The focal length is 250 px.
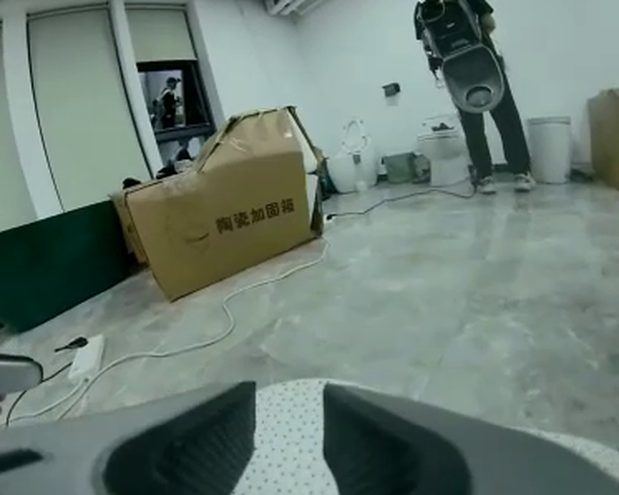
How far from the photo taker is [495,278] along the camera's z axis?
57.6cm

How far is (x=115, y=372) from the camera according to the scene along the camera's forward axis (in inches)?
19.78

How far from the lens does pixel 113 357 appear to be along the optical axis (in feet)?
1.867

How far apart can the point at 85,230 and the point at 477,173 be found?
8.155ft

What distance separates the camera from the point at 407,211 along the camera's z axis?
1.405 m

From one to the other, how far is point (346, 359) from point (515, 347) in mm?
313

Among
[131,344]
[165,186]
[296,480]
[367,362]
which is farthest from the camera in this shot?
[165,186]

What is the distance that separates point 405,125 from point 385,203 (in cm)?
146.9

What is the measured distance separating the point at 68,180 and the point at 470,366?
2.483m

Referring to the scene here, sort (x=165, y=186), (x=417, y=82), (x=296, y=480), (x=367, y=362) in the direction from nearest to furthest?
(x=296, y=480) → (x=367, y=362) → (x=165, y=186) → (x=417, y=82)

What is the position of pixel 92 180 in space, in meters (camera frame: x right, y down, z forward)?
(-1.710, -0.566, 1.559)

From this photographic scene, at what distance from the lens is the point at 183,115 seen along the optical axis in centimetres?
228.9

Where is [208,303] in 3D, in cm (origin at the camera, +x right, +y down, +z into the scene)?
(-34.9, 19.1, 80.8)

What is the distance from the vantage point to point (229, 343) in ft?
1.860

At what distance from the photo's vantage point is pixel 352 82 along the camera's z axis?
8.958 feet

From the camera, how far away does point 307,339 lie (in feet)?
1.727

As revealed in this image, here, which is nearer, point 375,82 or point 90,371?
point 90,371

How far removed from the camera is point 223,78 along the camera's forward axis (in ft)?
7.297

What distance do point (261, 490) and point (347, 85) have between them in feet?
11.374

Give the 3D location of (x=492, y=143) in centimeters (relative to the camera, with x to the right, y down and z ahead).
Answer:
(179.3, -103.1, 210.7)

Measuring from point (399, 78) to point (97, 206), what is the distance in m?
3.001

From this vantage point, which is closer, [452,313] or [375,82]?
[452,313]

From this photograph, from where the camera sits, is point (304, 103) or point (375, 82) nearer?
point (375, 82)
